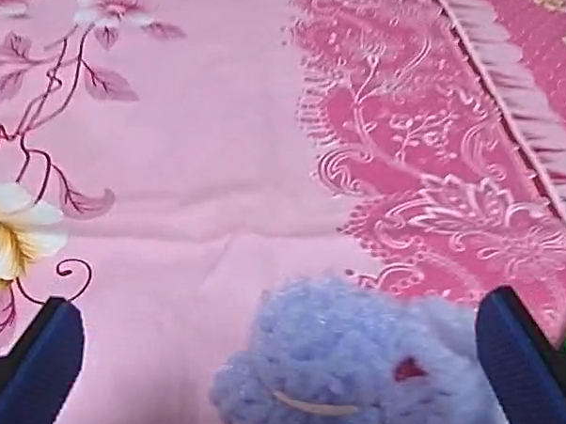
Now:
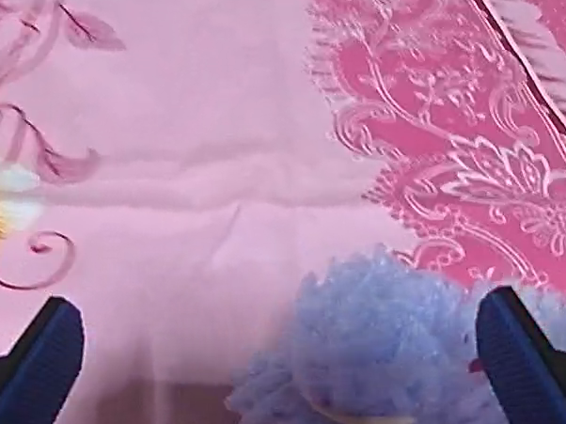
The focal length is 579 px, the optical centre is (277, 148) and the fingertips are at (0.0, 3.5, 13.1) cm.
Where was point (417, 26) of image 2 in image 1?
[401, 73]
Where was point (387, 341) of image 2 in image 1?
[326, 342]
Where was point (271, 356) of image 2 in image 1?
[243, 355]
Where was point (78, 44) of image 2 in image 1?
[96, 95]
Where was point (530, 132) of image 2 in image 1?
[498, 168]
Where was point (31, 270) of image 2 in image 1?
[57, 289]
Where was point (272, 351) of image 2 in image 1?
[245, 351]
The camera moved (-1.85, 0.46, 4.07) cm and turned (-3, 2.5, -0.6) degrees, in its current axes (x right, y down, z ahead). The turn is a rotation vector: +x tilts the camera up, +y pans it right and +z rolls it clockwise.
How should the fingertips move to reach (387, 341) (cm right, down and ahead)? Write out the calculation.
Match in image 1: (326, 342)
Lens distortion: large, but it has little effect on this depth
Corrected for the turn = (326, 342) rotated by (3, -2.5, 0.6) degrees = (298, 309)
Parallax in x = 298 - 387 = -89 px
Pixels from centre = 298 - 277 = 21 px
Depth = (focal length * move right - pixels from centre * move ahead) / parallax = (579 * (-1.85) - 21 * 4.07) / (-89) = (-1071.15 - 85.47) / (-89) = -1156.62 / (-89) = 13.0 cm
Right of the camera: about 2.6 cm
Down from the camera: about 4.6 cm
From the fingertips = (right, down, depth) - fingertips = (2.6, 4.6, 13.0) - (0.0, 3.5, 13.1) = (2.6, 1.1, -0.1) cm
Between the fingers? maybe
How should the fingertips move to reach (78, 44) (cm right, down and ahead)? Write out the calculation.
Match in image 1: (96, 95)
Lens distortion: too large to triangulate
Depth: about 29.0 cm
Right of the camera: about -10.5 cm
Down from the camera: about -5.5 cm
From the fingertips = (right, down, depth) - fingertips = (-10.5, -5.5, 29.0) - (0.0, 3.5, 13.1) = (-10.5, -9.0, 15.9) cm
Between the fingers? no
